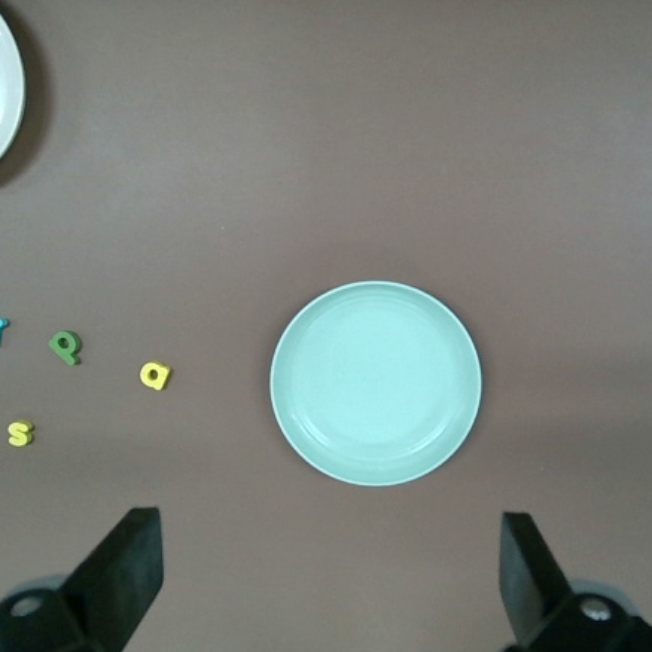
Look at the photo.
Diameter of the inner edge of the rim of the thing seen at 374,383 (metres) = 0.187 m
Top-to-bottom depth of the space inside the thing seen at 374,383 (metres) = 0.018 m
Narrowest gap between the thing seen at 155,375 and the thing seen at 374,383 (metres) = 0.105 m
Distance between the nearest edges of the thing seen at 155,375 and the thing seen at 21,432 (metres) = 0.124 m
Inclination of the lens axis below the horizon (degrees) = 79 degrees
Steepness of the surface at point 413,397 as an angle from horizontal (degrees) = 1 degree
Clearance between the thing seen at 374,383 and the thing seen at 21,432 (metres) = 0.250 m
